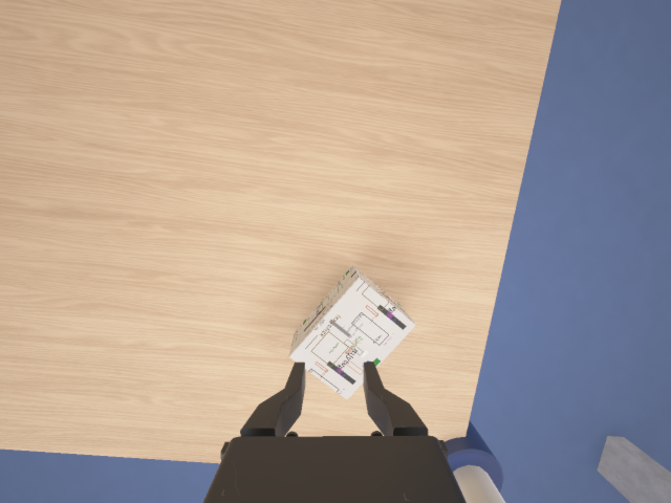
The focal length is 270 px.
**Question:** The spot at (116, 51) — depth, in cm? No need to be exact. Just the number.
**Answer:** 26

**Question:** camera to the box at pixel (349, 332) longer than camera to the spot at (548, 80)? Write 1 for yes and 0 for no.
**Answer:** 0

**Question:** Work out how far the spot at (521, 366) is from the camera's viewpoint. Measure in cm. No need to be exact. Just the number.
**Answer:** 136

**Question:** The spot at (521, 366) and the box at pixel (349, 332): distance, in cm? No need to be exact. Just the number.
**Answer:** 151

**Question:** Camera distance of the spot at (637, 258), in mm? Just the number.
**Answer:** 1296

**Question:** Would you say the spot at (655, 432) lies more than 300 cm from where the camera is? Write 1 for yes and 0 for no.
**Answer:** 0

